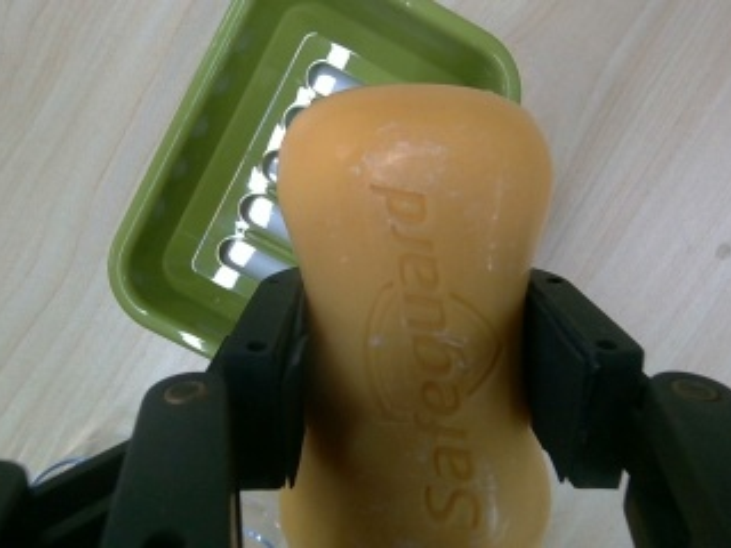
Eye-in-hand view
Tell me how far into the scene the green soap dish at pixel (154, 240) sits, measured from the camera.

roughly 157 mm

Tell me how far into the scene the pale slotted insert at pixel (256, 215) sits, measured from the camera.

roughly 176 mm

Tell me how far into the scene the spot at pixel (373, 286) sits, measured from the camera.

roughly 80 mm

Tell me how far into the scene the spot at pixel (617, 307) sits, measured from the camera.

roughly 194 mm

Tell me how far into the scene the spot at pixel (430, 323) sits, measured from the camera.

roughly 79 mm

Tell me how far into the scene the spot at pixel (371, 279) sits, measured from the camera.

roughly 80 mm

